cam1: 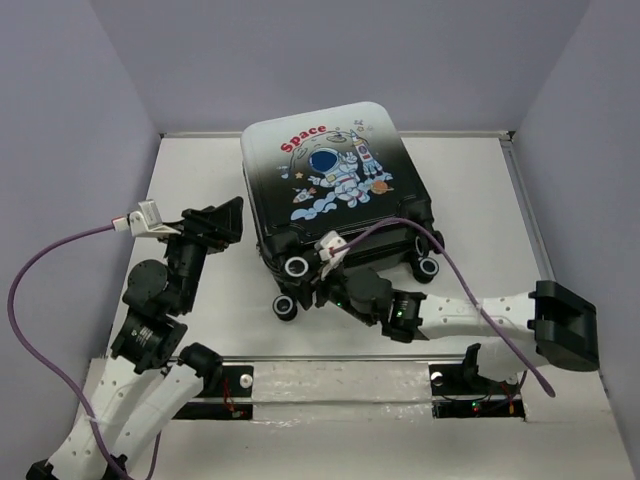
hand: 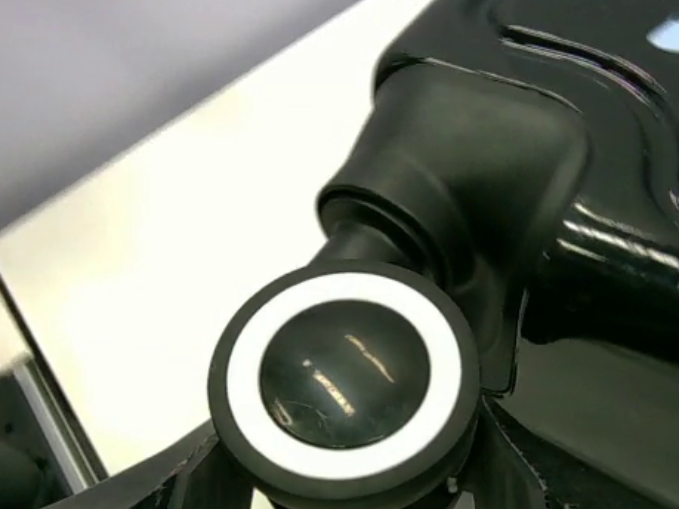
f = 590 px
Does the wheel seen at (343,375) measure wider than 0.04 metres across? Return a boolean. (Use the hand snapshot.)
true
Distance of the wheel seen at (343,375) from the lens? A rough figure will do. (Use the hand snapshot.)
0.11 metres
